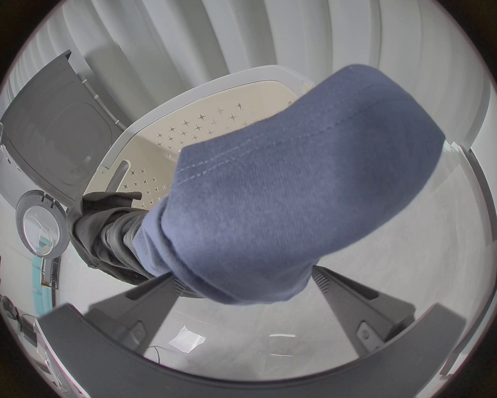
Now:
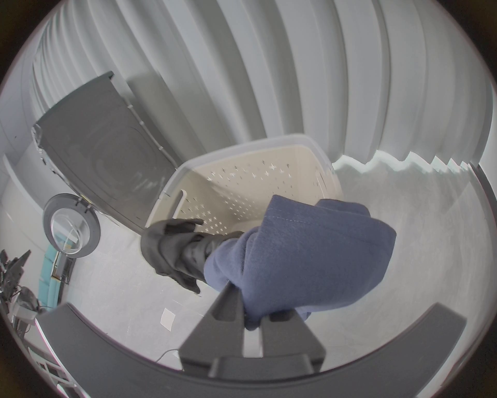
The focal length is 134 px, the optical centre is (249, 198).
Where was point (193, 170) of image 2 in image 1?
[138, 135]
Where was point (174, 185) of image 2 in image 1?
[115, 156]
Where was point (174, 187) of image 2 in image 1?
[114, 157]
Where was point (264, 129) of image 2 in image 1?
hidden
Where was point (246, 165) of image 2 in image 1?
[198, 118]
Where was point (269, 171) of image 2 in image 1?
[228, 122]
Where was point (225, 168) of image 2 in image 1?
[174, 126]
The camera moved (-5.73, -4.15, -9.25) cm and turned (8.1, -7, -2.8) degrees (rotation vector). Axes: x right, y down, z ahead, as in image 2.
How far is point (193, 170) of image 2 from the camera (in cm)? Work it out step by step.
Match in image 1: (138, 135)
Lens distortion: too large to triangulate
Estimated depth ~ 39.1 cm
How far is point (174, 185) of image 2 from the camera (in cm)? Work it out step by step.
Match in image 1: (115, 156)
Lens distortion: too large to triangulate
Estimated depth ~ 35.5 cm
